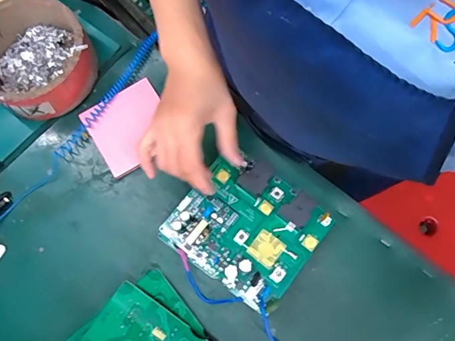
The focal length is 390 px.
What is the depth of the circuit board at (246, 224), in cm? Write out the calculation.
Edges: (189, 191), (298, 274)
Physical size ≈ 13.2 cm
Size in pixels = √((298 − 189)² + (274 − 191)²) = 137 px
Distance = focal length × physical size / size in pixels = 390 × 13.2 / 137 = 37.6 cm
